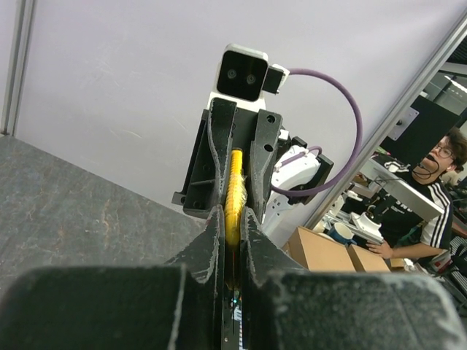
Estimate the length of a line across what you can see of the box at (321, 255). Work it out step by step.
Physical size: about 20.8 cm
Edges: (288, 240), (354, 270)
Size in the image = sqrt((354 - 288)^2 + (270 - 240)^2) = 72 px
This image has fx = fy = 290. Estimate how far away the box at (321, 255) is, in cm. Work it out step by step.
Distance from the camera = focal length * physical size / size in the image = 290 * 20.8 / 72 = 83.8 cm
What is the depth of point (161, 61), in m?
0.796
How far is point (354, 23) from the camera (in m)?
0.736
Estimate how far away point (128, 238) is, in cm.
76.4
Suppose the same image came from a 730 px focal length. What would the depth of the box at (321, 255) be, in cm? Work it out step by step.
Distance from the camera = focal length * physical size / size in the image = 730 * 20.8 / 72 = 210.9 cm
